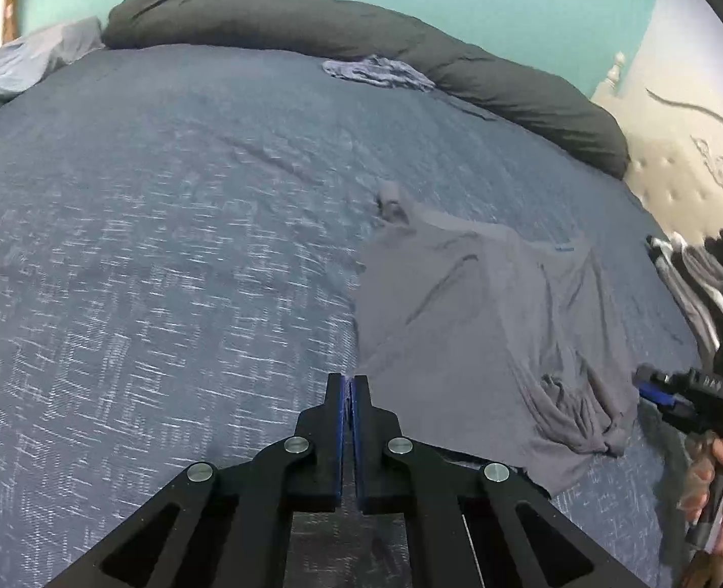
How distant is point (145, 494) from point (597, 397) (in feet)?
1.067

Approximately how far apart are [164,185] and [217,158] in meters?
0.058

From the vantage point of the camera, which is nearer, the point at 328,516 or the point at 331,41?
the point at 328,516

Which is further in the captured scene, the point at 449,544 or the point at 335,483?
the point at 335,483

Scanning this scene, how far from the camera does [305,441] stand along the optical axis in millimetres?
77

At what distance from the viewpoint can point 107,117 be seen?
0.812ft

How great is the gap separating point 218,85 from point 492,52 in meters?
1.058

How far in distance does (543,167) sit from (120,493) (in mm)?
806

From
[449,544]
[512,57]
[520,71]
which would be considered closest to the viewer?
[449,544]

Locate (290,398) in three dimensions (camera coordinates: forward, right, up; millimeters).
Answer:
(149, -35, -53)

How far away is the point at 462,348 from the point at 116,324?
0.680ft

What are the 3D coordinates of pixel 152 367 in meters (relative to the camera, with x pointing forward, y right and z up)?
(0.129, -0.105, -0.037)

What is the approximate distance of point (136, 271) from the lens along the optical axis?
0.151m

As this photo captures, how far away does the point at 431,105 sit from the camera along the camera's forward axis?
1.927ft

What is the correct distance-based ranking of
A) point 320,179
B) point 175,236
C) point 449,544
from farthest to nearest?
point 320,179 > point 175,236 > point 449,544

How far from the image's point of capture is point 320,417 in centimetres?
9.3

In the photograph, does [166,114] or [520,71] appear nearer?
[166,114]

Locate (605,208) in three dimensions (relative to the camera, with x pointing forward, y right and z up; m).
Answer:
(0.607, 0.635, 0.223)

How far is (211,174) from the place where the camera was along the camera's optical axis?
0.218 metres

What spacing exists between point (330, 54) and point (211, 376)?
791 mm

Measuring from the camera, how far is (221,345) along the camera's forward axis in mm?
151

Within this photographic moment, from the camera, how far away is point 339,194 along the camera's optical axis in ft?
0.824

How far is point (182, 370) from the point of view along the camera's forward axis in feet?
0.443
